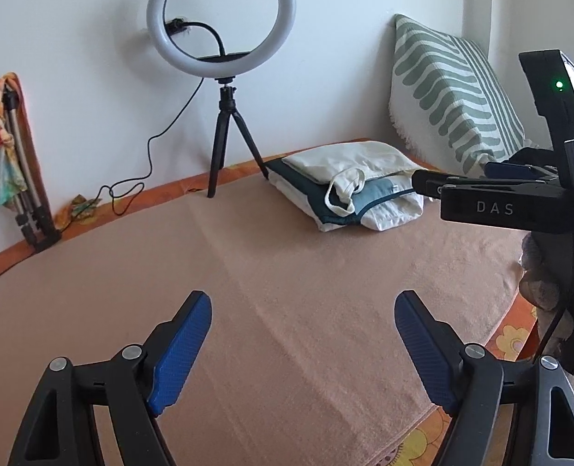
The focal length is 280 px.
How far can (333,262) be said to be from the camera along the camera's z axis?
0.369 metres

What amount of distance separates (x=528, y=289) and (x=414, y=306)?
125mm

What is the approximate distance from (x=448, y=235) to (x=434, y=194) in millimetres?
291

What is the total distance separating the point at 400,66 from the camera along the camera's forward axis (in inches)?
26.03

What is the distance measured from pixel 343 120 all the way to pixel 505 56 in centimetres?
99.4

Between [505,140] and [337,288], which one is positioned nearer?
[337,288]

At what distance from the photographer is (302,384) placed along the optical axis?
0.770ft

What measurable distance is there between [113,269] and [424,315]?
1.309 ft

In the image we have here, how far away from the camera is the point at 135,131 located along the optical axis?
47.2cm

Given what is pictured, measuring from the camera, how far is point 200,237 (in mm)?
413

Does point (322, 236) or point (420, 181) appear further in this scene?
point (322, 236)

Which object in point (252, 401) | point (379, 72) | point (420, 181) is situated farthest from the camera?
point (379, 72)

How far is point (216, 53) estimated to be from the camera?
0.467 m

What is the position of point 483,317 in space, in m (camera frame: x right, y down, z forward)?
(0.237, 0.108, 0.274)

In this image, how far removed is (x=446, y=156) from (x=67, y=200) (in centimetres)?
91.8

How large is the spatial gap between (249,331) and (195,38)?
1.673 ft

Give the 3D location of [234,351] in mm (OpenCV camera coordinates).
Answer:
(-53, 118, 261)

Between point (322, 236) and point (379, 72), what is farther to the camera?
point (379, 72)

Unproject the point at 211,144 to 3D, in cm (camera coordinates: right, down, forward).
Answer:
(-16.6, -18.9, 58.1)

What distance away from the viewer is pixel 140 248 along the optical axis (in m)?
0.391

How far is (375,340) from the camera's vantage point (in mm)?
270

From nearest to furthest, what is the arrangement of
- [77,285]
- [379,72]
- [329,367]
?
1. [329,367]
2. [77,285]
3. [379,72]

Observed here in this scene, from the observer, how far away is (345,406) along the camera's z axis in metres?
0.214
